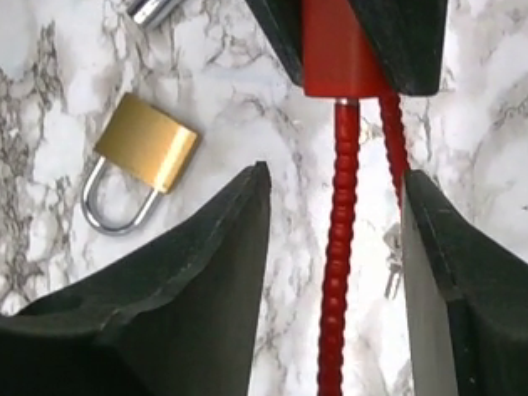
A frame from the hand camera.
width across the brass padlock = 63 millimetres.
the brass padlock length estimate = 104 millimetres.
